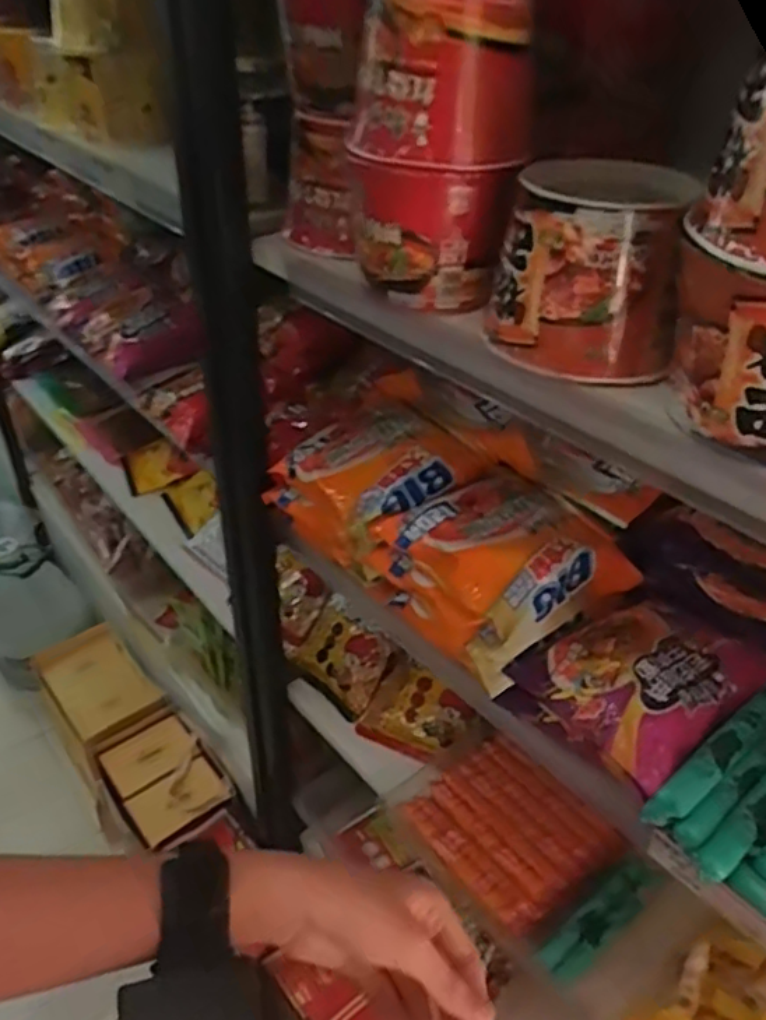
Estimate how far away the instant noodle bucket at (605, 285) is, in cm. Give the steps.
Edges: (616, 160), (574, 382)
True size ≈ 15.2 cm
Size in the image = √((616 - 574)² + (382 - 160)²) = 226 px
Focal length ≈ 800 px
Distance = focal length × true size / size in the image = 800 × 15.2 / 226 = 53.8 cm
